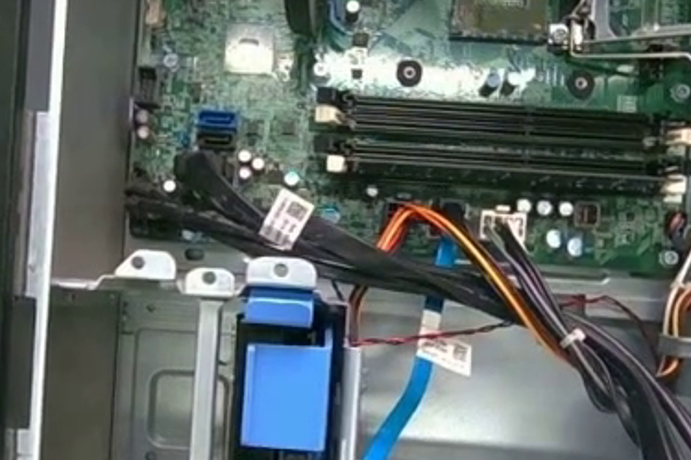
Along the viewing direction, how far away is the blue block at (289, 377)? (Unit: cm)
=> 18.6 cm
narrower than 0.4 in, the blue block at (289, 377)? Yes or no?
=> no
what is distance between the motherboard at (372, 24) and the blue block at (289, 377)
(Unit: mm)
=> 202 mm
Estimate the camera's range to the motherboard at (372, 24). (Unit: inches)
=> 12.8 in
